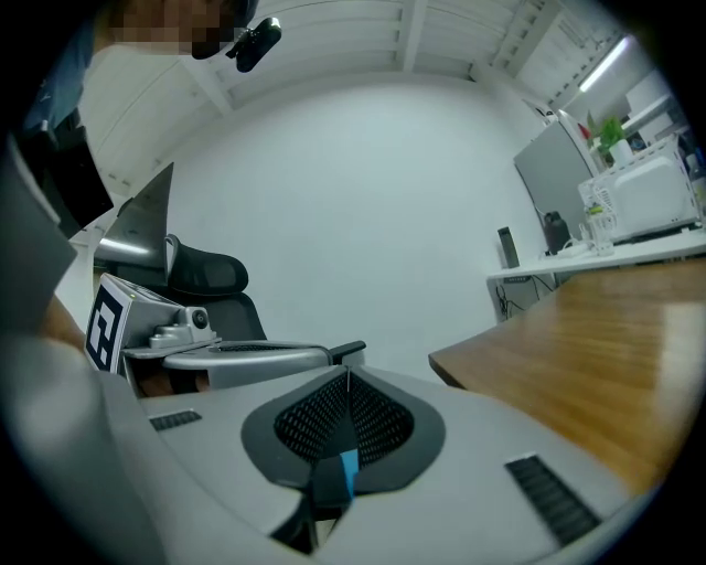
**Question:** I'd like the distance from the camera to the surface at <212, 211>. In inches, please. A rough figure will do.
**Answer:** 33

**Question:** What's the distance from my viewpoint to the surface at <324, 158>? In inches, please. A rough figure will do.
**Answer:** 32

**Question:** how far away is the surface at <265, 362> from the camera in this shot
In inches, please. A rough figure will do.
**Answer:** 3

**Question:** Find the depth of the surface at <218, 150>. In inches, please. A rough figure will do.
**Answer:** 34

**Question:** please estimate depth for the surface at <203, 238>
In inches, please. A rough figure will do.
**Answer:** 33

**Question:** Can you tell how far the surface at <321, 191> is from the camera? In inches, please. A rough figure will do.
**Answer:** 32

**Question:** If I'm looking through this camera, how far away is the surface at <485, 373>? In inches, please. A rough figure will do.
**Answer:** 6

